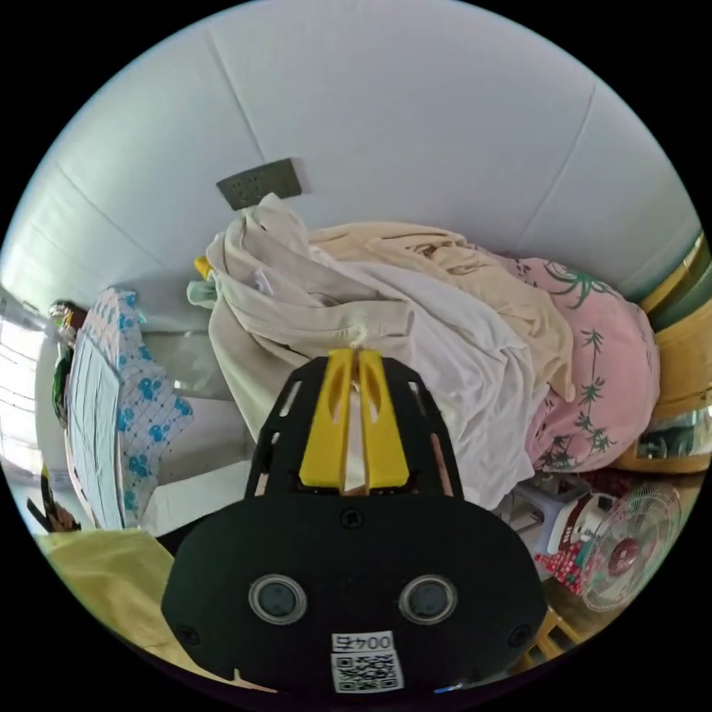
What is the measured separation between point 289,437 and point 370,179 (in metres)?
0.38

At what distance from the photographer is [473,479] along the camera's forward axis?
0.24m

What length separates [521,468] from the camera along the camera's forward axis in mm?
255

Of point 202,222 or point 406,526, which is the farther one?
point 202,222

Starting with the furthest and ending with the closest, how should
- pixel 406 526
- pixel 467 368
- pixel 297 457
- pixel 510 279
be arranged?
pixel 510 279, pixel 467 368, pixel 297 457, pixel 406 526

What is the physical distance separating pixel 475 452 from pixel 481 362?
0.415 feet

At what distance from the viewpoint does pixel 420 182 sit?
257mm

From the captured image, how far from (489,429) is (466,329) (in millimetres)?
145

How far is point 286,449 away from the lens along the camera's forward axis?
67mm

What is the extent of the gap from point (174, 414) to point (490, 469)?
0.84 m

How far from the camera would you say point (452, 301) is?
0.717 ft

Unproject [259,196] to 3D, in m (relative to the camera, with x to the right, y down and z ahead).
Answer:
(-0.177, -0.297, 0.282)

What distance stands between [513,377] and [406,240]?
0.25 metres

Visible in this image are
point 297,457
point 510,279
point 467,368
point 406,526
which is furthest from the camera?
point 510,279

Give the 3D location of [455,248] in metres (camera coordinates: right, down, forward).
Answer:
(0.146, -0.165, 0.260)

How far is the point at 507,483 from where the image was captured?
252 mm

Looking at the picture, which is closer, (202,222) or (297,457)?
(297,457)

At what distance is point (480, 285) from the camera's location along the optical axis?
0.25 metres

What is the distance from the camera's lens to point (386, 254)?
0.802 feet

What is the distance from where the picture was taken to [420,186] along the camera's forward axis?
0.27 metres

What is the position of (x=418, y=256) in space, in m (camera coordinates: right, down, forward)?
(0.078, -0.129, 0.234)

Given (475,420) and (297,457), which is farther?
(475,420)

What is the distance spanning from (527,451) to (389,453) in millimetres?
367
